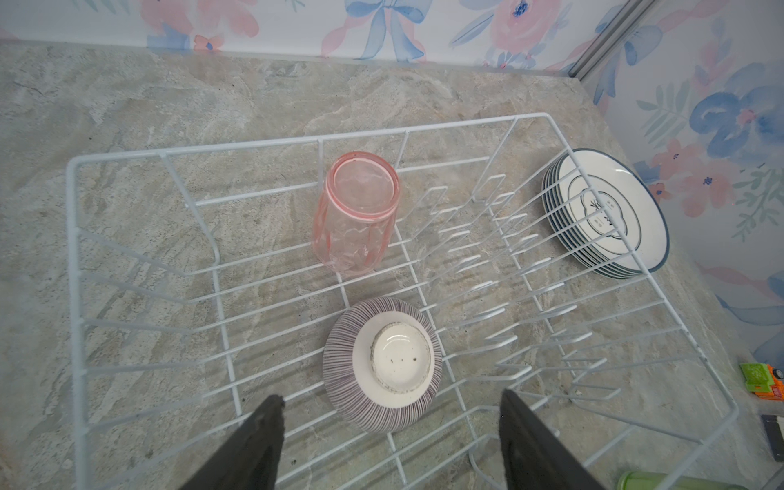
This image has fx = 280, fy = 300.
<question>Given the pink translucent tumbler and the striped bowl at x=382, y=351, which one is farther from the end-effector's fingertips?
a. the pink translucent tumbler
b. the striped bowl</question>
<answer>a. the pink translucent tumbler</answer>
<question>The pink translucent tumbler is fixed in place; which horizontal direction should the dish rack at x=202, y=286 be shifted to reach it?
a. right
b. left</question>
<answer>a. right</answer>
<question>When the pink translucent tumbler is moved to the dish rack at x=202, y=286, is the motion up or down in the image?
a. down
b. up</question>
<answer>a. down</answer>
